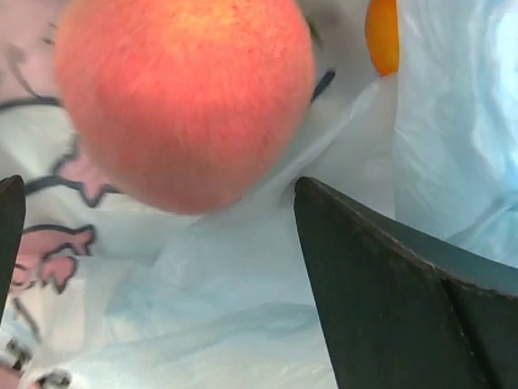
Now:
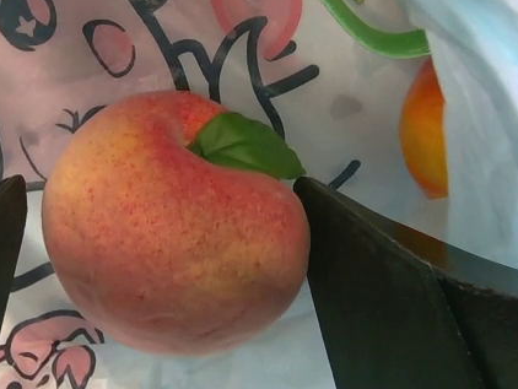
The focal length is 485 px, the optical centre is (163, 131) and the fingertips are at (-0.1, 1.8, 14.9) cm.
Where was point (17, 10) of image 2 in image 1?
out of view
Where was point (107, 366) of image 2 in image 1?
[86, 270]
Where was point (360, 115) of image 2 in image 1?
[335, 26]
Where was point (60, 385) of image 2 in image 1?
[45, 287]
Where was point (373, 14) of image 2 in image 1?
out of view
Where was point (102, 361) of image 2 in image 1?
[83, 266]
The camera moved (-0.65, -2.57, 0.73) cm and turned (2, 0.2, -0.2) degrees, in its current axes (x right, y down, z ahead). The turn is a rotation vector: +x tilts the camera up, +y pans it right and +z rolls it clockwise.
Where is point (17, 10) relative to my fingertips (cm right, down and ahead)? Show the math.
Same point in image 1: out of view, so can't triangulate
Estimated depth ≈ 16.7 cm
Right of the camera = (x − centre x) × depth ÷ focal length = (17 − 163) × 16.7 ÷ 485 = -5.0 cm
Down from the camera = (y − centre y) × depth ÷ focal length = (10 − 131) × 16.7 ÷ 485 = -4.2 cm
Offset = (right, down, depth) − fingertips = (-5.0, -4.2, 16.7) − (-0.1, 1.8, 14.9) = (-4.9, -6.0, 1.8) cm
Between the fingers? no
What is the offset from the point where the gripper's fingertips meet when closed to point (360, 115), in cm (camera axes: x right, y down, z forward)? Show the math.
Same point in image 1: (335, 26)
Lens distortion: small
Corrected for the turn = (335, 26) rotated by (-2, -0.2, 0.2) degrees = (332, 44)
Parallax in y = 44 − 115 = -71 px
Pixels from centre = 44 − 131 = -87 px
Depth = (focal length × move down − pixels from centre × move ahead) ÷ parallax = (485 × (-2.57) − (-87) × 0.73) ÷ (-71) = (-1246.45 − (-63.51)) ÷ (-71) = -1182.94 ÷ (-71) = 16.7 cm
Right of the camera = (x − centre x) × depth ÷ focal length = (360 − 163) × 16.7 ÷ 485 = 6.8 cm
Down from the camera = (y − centre y) × depth ÷ focal length = (115 − 131) × 16.7 ÷ 485 = -0.6 cm
Offset = (right, down, depth) − fingertips = (6.8, -0.6, 16.7) − (-0.1, 1.8, 14.9) = (6.9, -2.4, 1.8) cm
Between the fingers? no
